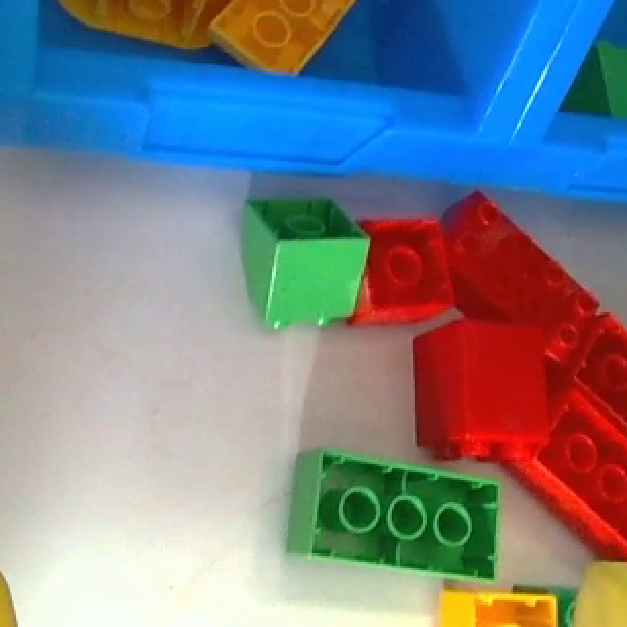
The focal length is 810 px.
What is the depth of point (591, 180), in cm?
28.7
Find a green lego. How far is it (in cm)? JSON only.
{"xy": [621, 78], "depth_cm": 30.3}
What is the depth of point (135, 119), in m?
0.215
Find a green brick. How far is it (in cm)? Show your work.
Location: (364, 511)
Edge pixels: (293, 499), (499, 529)
Size in the image = √((499 - 293)² + (529 - 499)²) = 208 px
Physical size ≈ 6.6 cm
Depth = focal length × physical size / size in the image = 810 × 6.6 / 208 = 25.7 cm
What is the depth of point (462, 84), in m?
0.247
